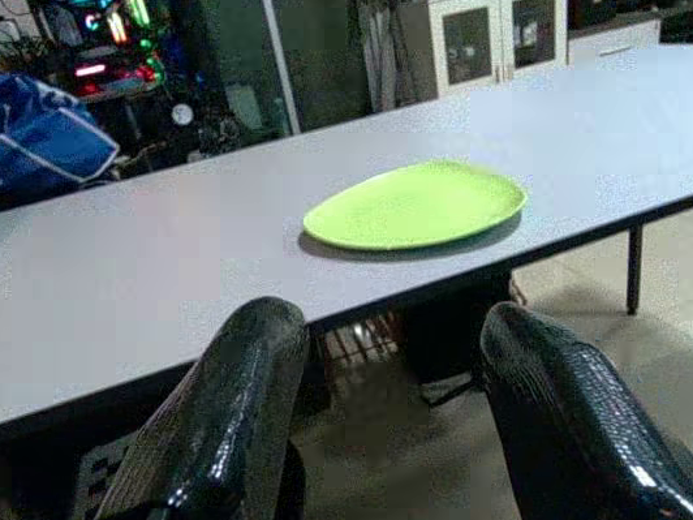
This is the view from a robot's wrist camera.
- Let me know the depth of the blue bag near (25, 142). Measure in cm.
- 99 cm
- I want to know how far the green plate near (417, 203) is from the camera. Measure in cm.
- 54 cm
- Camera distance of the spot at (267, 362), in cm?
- 7 cm
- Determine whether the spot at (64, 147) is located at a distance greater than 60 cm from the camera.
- Yes
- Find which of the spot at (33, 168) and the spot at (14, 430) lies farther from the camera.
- The spot at (33, 168)
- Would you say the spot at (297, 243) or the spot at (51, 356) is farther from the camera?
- The spot at (297, 243)
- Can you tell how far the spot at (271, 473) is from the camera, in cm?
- 7 cm
